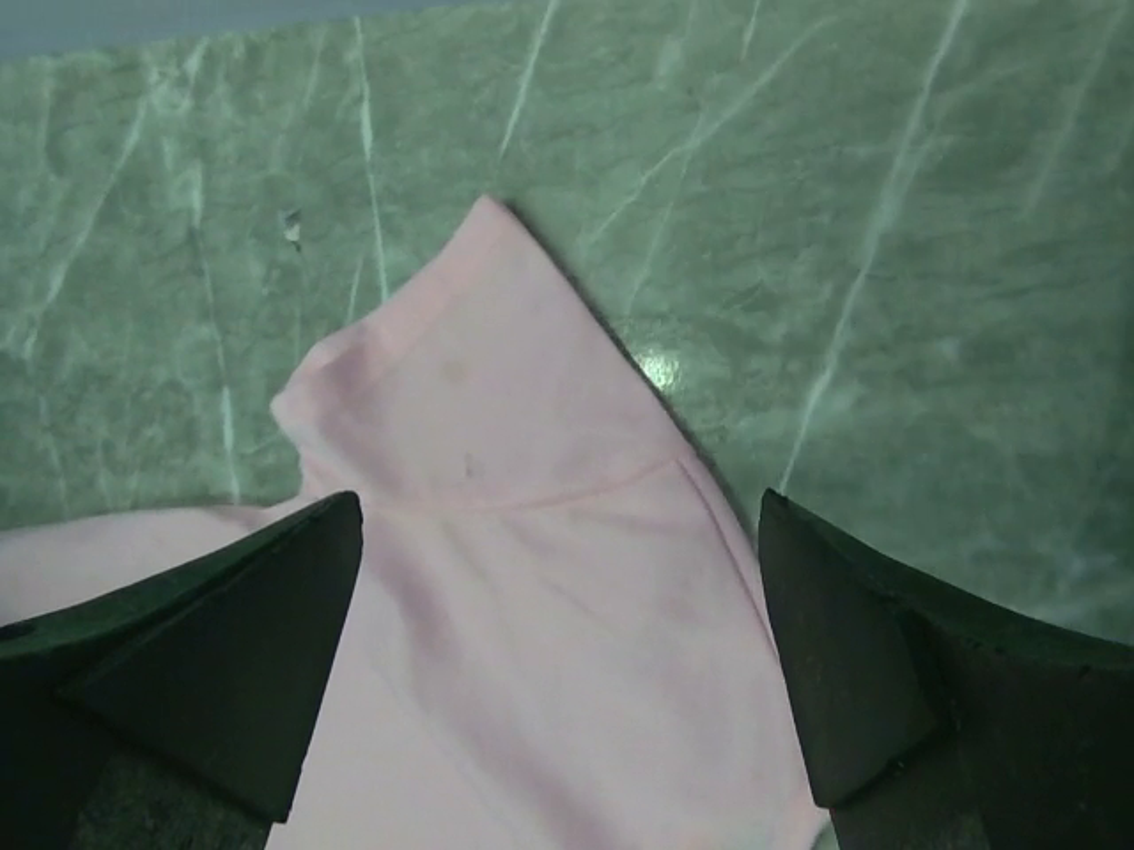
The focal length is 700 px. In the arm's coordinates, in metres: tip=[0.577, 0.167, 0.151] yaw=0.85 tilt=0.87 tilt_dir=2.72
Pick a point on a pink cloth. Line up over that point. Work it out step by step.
Pink cloth: pixel (557, 677)
Where the gripper would land: (679, 451)
Offset right in the picture ≈ -0.052 m
Offset up in the picture ≈ -0.099 m
Picture right, in the arm's axes = (cos(yaw), sin(yaw)) = (cos(0.85), sin(0.85)) = (0.660, 0.751)
Picture up, in the arm's axes = (-sin(yaw), cos(yaw)) = (-0.751, 0.660)
Move = offset right × picture right + offset up × picture up = -0.052 × (0.660, 0.751) + (-0.099) × (-0.751, 0.660) = (0.040, -0.104) m
Target = tip + move = (0.577, 0.167) + (0.040, -0.104) = (0.617, 0.063) m
Length of the move = √(0.040² + (-0.104)²) = 0.111 m
Lined up already (within 0.02 m)? 0.111 ≥ 0.02, so no
